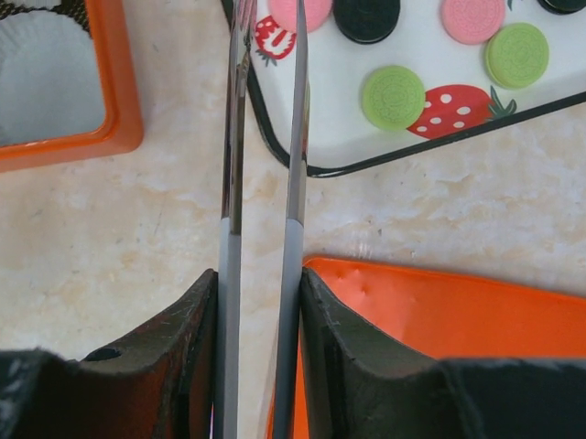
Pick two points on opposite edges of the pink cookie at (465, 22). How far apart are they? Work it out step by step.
Actual span ≈ 4.3 cm
Edges: (442, 22), (503, 22)
Span in the image = 503 − 442 = 61 px
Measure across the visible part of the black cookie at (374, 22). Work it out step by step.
Actual span ≈ 4.1 cm
Edges: (336, 22), (396, 22)
Span in the image = 396 − 336 = 60 px
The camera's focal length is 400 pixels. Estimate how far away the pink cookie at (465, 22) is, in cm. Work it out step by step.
Depth = focal length × actual span ÷ span in the image = 400 × 4.3 ÷ 61 = 28.2 cm
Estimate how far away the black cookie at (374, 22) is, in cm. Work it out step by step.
Depth = focal length × actual span ÷ span in the image = 400 × 4.1 ÷ 60 = 27.3 cm
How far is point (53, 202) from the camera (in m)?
0.281
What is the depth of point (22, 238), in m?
0.281
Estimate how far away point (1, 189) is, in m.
0.279
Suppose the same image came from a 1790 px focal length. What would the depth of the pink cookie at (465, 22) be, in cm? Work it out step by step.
Depth = focal length × actual span ÷ span in the image = 1790 × 4.3 ÷ 61 = 126.2 cm
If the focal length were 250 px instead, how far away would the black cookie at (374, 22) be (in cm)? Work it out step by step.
Depth = focal length × actual span ÷ span in the image = 250 × 4.1 ÷ 60 = 17.1 cm
